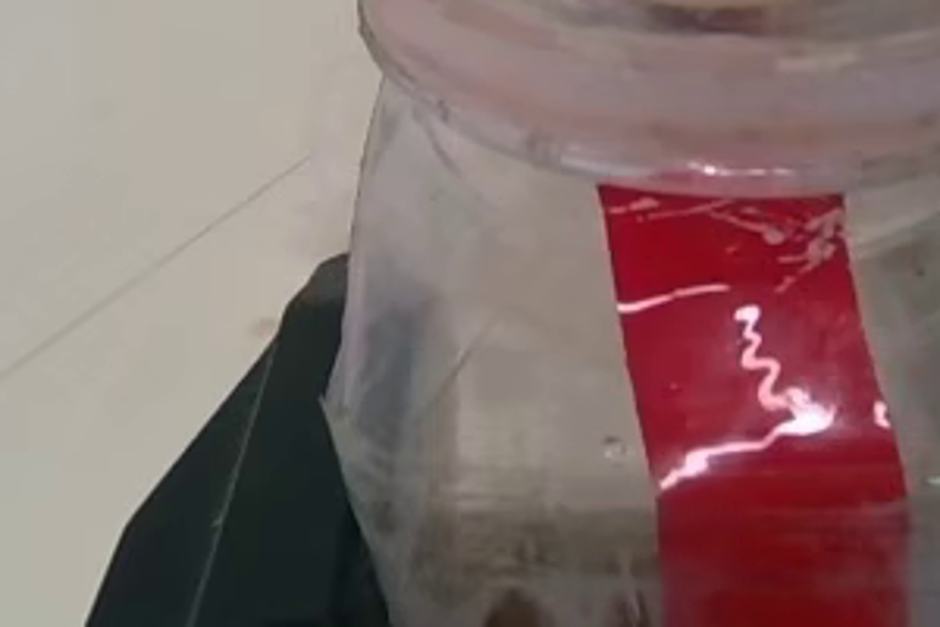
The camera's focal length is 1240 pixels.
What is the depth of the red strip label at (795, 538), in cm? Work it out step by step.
Real span: about 1.1 cm
Edge pixels: (664, 553), (903, 526)
Apparent span = sqrt((903 - 664)^2 + (553 - 526)^2) = 241 px
Distance = focal length * real span / apparent span = 1240 * 1.1 / 241 = 5.7 cm
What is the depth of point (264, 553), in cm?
6.1
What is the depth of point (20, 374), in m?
0.28
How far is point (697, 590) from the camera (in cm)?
5.8
